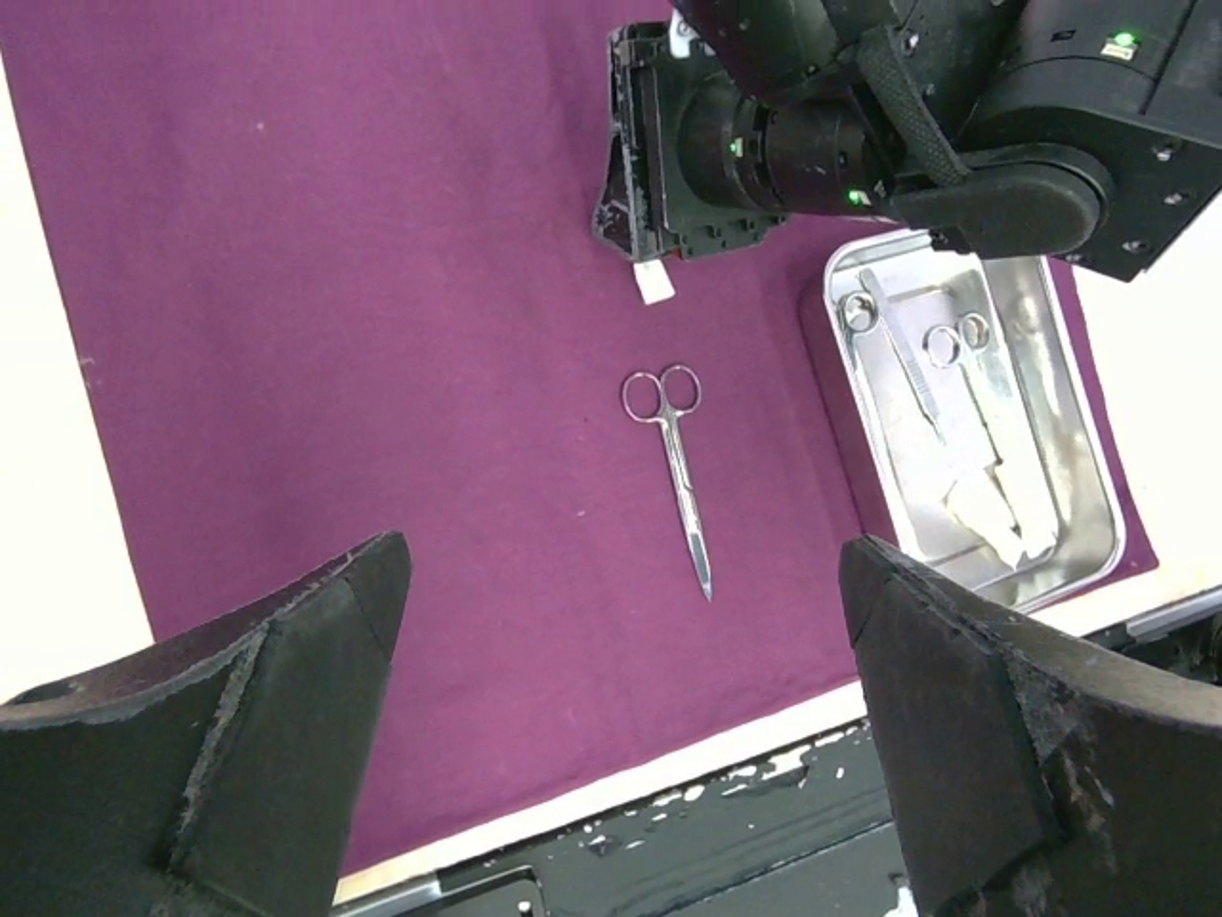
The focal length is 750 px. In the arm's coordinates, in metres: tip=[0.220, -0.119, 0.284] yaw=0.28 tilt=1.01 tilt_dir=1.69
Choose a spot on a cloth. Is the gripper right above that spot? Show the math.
Cloth: at (354, 319)
Where the gripper would land: (511, 553)
Gap right in the image ≈ -0.086 m
Gap up in the image ≈ 0.125 m
Image right, in the arm's axes = (cos(yaw), sin(yaw)) = (cos(0.28), sin(0.28)) = (0.961, 0.276)
Image up, in the arm's axes = (-sin(yaw), cos(yaw)) = (-0.276, 0.961)
Move = gap right × image right + gap up × image up = -0.086 × (0.961, 0.276) + 0.125 × (-0.276, 0.961) = (-0.117, 0.096) m
New position = tip + move = (0.220, -0.119) + (-0.117, 0.096) = (0.103, -0.023) m
Length of the move = √((-0.117)² + 0.096²) = 0.151 m
Lined up (within 0.02 m)? 0.151 ≥ 0.02, so no
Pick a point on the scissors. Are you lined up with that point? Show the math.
Scissors: at (669, 415)
Where the gripper would land: (511, 553)
Gap right in the image ≈ 0.091 m
Gap up in the image ≈ 0.080 m
Image right, in the arm's axes = (cos(yaw), sin(yaw)) = (cos(0.28), sin(0.28)) = (0.961, 0.276)
Image up, in the arm's axes = (-sin(yaw), cos(yaw)) = (-0.276, 0.961)
Move = gap right × image right + gap up × image up = 0.091 × (0.961, 0.276) + 0.080 × (-0.276, 0.961) = (0.065, 0.102) m
New position = tip + move = (0.220, -0.119) + (0.065, 0.102) = (0.285, -0.017) m
Length of the move = √(0.065² + 0.102²) = 0.121 m
Lined up (within 0.02 m)? 0.121 ≥ 0.02, so no
